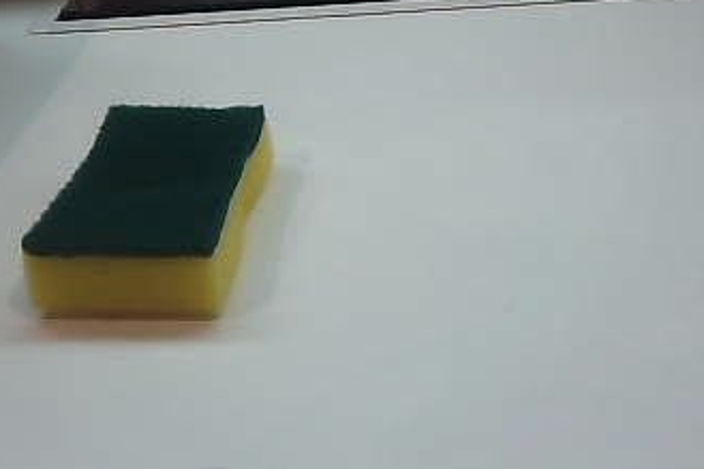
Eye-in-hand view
Prompt: Give your best guess for how wide the sponge seen at (155,210) is. Report lengths in cm. Reply in plain English.
Response: Width-wise, the sponge seen at (155,210) comes in at 7.9 centimetres.

